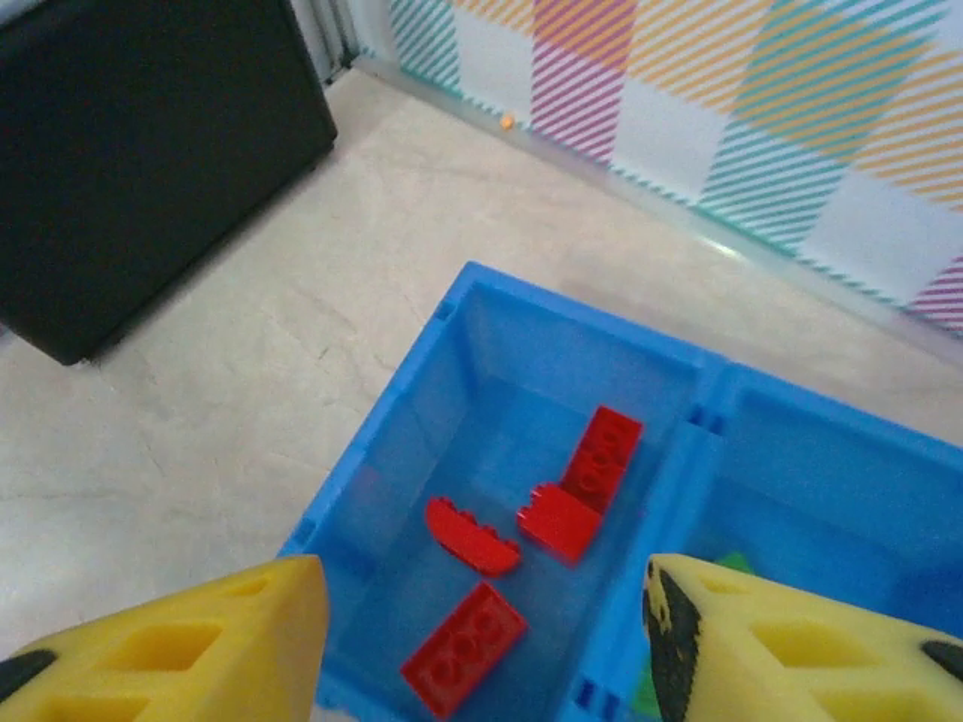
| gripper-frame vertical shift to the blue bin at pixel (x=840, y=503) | Down 14.8 cm. |
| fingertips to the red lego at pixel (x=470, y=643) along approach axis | 14.4 cm. |
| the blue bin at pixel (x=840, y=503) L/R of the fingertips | Right. |
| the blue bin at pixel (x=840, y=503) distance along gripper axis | 19.9 cm. |
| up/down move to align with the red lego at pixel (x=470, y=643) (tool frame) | Down 19.6 cm. |
